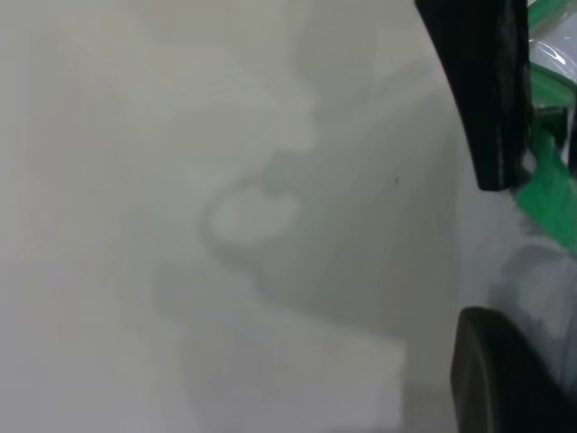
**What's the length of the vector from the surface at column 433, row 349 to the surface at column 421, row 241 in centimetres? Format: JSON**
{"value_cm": 4.6}

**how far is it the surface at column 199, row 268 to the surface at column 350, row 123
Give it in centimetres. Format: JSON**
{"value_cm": 9.9}

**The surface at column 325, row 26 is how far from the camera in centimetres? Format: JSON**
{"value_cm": 29.0}

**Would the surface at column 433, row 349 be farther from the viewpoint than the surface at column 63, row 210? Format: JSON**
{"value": false}

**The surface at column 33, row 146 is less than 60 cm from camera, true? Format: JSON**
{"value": true}

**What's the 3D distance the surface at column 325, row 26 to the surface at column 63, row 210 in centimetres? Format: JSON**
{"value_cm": 16.2}

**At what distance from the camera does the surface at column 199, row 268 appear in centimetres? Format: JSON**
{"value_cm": 24.9}

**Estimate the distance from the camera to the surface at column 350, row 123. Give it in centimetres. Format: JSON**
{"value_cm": 26.5}

